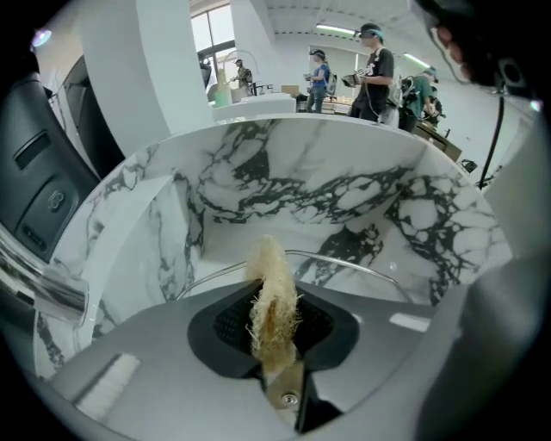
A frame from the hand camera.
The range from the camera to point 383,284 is 14.2 centimeters.
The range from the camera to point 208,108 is 31.5 centimeters.
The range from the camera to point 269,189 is 17.1 centimeters.
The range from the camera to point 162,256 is 12.3 centimeters.
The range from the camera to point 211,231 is 23.1 centimeters.
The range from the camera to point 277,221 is 22.3 centimeters.
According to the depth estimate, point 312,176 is 14.8 centimeters from the camera.
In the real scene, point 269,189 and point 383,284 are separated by 21.6 centimeters, point to point.
